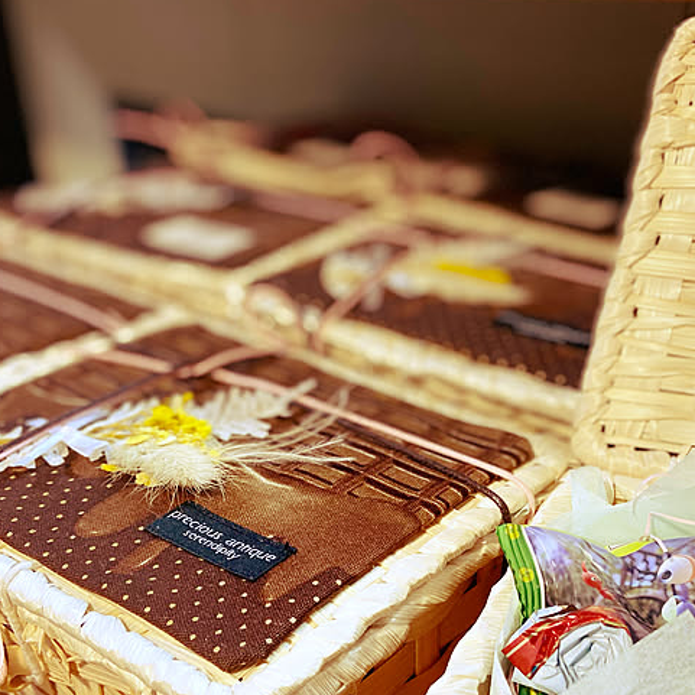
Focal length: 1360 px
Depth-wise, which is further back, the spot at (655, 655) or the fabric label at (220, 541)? the fabric label at (220, 541)
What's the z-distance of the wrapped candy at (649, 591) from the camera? approx. 0.351 metres
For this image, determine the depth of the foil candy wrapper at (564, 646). approx. 0.329 metres
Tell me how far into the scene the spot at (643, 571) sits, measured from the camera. approx. 0.352 metres
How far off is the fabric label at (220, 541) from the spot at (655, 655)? approx. 0.122 metres
